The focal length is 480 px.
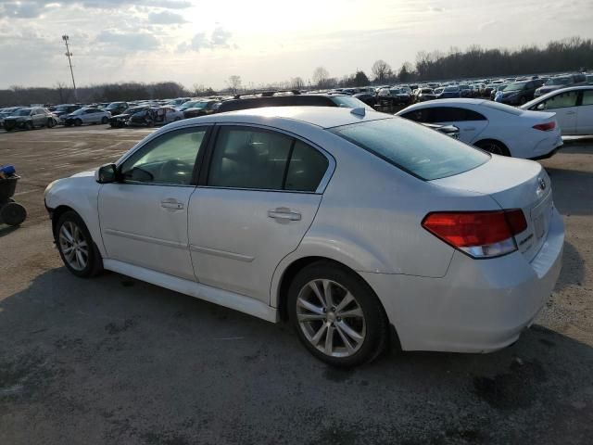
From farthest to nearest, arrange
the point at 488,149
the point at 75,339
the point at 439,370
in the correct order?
the point at 488,149
the point at 75,339
the point at 439,370

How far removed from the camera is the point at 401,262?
2.67 m

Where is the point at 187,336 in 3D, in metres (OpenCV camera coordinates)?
(-0.85, 0.88, 3.74)

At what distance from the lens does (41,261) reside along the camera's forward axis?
224 inches

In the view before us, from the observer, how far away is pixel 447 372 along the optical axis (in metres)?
3.06

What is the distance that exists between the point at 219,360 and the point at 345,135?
1774mm

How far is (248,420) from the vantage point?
2742mm

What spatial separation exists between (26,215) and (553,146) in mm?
9167

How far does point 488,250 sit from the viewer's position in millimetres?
2523

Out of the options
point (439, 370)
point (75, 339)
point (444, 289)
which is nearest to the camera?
point (444, 289)

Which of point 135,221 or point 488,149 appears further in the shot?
point 488,149

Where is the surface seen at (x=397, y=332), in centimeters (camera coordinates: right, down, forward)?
(59, 64, 283)

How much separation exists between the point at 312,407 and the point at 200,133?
2190 millimetres

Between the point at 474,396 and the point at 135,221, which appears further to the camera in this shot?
the point at 135,221

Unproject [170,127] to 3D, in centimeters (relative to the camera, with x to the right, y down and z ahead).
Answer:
(-105, -79, 402)

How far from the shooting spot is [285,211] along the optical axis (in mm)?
3094

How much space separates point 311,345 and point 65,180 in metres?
3.30

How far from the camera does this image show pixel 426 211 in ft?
8.54

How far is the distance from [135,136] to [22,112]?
69.8ft

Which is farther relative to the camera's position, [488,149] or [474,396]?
[488,149]

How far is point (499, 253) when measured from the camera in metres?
2.54

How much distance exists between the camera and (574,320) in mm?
3574

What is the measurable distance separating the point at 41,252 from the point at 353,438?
16.5ft
